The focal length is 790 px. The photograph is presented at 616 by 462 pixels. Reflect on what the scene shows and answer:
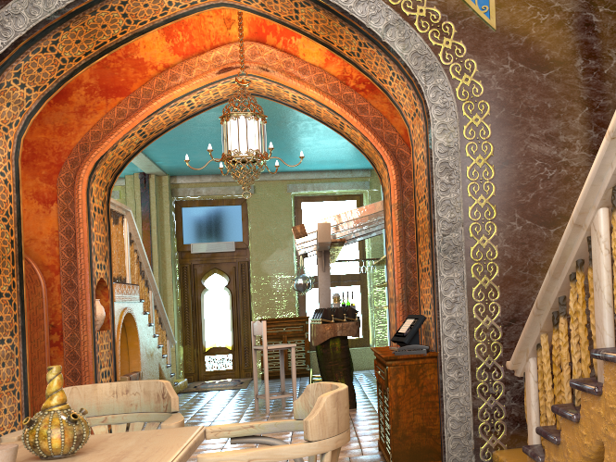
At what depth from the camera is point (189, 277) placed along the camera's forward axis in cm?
1766

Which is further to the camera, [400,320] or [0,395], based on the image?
[400,320]

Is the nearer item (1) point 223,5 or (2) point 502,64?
(2) point 502,64

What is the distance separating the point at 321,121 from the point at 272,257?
22.9 feet

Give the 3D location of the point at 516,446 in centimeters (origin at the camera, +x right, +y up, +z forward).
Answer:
(178, -183, 640)

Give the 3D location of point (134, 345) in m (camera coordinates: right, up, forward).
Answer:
(-2.47, -1.71, 12.13)

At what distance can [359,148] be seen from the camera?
35.7 feet

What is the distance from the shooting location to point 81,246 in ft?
31.9

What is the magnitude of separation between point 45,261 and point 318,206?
8665mm

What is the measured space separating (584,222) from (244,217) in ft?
45.7

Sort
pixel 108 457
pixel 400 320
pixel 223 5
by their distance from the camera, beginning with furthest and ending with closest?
pixel 400 320, pixel 223 5, pixel 108 457

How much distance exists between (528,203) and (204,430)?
4.02 m

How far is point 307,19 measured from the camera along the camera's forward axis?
740cm

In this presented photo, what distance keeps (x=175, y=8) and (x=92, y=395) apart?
4435mm

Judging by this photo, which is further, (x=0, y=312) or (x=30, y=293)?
(x=30, y=293)

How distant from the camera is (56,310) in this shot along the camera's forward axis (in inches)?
383

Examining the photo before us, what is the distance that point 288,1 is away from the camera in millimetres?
7181

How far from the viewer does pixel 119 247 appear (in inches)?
467

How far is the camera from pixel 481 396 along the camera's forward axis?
21.1ft

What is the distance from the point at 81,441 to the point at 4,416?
4360 mm

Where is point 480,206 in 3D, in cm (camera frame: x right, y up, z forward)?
(145, 22, 660)

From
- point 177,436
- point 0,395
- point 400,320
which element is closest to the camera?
point 177,436

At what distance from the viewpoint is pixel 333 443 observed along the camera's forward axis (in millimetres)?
2942
